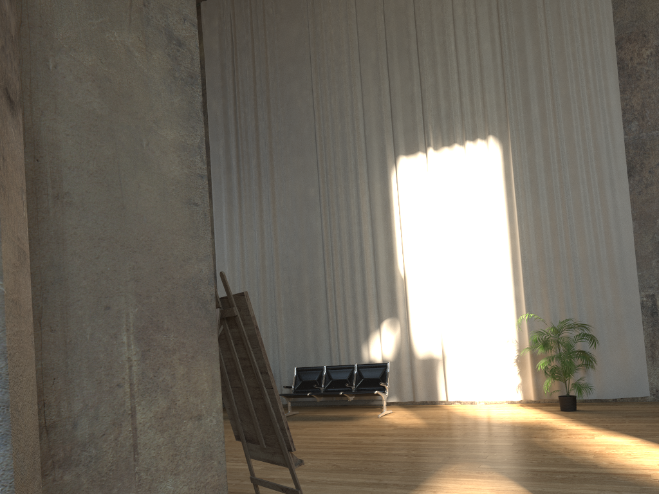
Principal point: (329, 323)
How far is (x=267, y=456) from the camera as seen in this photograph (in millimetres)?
3488

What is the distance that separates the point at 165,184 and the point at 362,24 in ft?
30.3

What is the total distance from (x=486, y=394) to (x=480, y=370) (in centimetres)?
40

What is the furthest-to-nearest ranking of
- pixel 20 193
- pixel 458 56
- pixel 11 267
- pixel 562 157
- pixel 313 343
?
pixel 313 343 → pixel 458 56 → pixel 562 157 → pixel 20 193 → pixel 11 267

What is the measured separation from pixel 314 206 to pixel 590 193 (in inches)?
190

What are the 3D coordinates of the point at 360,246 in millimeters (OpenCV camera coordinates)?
(575, -1426, 10410)

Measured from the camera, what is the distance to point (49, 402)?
2.01 metres

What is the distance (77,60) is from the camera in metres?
2.25

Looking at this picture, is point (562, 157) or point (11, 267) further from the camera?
point (562, 157)

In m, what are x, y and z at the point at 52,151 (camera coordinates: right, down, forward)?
(-1.03, -0.64, 2.11)

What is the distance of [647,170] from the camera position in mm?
8466

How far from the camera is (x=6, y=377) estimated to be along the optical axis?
110 centimetres

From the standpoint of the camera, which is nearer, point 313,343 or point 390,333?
point 390,333

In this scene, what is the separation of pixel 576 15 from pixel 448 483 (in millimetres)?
7891

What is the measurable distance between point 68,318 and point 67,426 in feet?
1.31

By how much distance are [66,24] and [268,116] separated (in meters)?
9.54

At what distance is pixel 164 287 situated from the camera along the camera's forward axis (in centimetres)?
258

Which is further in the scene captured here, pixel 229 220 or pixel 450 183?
pixel 229 220

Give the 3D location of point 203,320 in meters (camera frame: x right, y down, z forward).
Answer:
(-0.63, -0.01, 2.80)

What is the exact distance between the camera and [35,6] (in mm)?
2093

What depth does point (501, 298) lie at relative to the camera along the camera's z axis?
9285mm

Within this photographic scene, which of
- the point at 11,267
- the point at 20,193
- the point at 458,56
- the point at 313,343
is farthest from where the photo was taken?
the point at 313,343

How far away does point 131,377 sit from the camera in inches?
93.0
